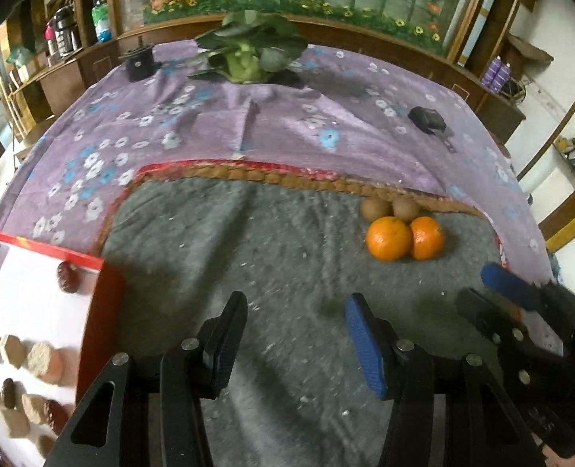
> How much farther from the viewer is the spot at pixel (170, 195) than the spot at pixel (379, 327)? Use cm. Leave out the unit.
9.8
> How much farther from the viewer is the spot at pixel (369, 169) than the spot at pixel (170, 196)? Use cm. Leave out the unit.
4.1
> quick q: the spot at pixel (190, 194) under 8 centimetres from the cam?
no
